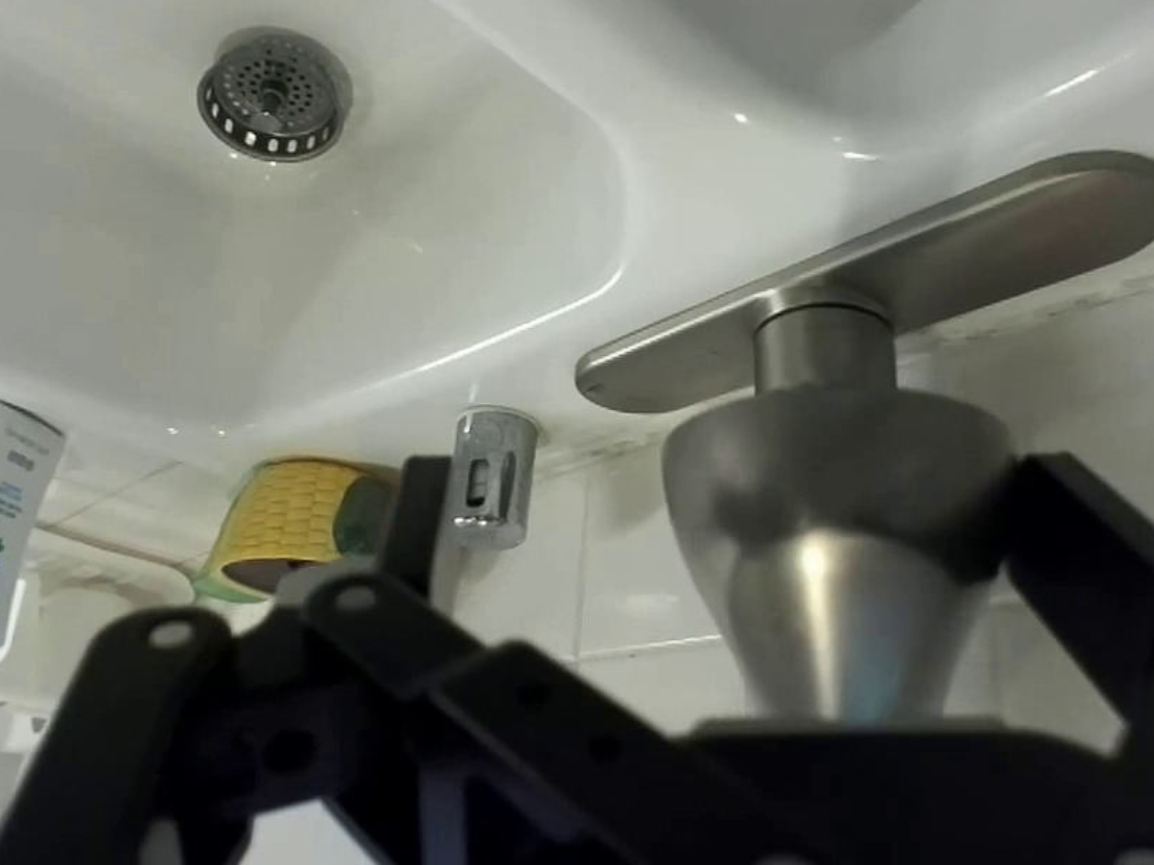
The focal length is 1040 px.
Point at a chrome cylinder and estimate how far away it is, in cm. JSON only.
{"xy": [498, 478], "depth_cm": 52.2}
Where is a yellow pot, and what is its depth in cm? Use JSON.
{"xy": [297, 518], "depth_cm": 58.9}
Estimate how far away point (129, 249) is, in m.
0.62
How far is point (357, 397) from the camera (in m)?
0.55
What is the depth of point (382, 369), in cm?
53.6
